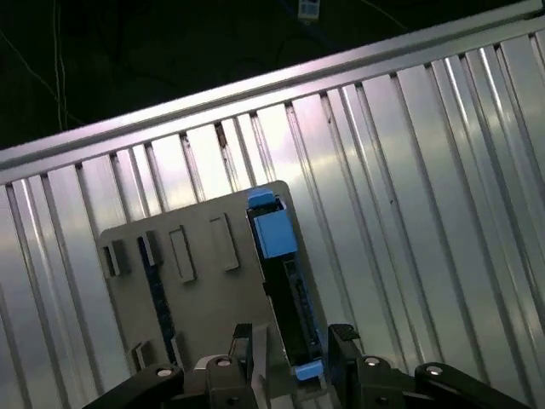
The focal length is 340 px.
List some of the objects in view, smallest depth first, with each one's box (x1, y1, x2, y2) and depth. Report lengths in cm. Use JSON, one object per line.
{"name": "black and blue module", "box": [247, 188, 322, 380], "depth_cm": 20.3}
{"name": "gray mounting plate", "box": [97, 191, 318, 372], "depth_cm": 35.2}

